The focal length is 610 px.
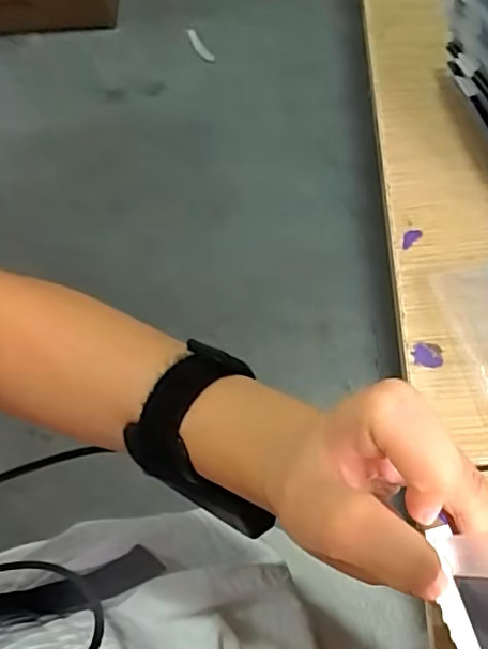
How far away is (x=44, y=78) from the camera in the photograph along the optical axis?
161.3cm

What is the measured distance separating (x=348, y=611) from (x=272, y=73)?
131.8 cm

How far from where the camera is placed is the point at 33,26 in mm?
1645

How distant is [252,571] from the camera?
0.417 m

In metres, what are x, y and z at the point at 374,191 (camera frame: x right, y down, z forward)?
(0.252, -0.233, 1.197)

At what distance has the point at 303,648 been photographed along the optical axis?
0.388 meters

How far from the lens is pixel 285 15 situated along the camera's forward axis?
5.684 feet

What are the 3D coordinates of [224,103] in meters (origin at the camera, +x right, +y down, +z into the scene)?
(-0.018, -0.451, 1.509)

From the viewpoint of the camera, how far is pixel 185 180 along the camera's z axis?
1512mm

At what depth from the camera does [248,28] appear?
5.202 ft

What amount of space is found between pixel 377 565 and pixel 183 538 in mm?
335

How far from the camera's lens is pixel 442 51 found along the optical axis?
0.367m

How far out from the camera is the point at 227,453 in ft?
0.866

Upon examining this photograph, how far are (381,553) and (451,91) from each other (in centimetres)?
28.8

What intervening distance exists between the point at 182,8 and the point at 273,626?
4.958ft

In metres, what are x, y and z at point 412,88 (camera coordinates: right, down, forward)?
(0.098, -0.126, 0.366)
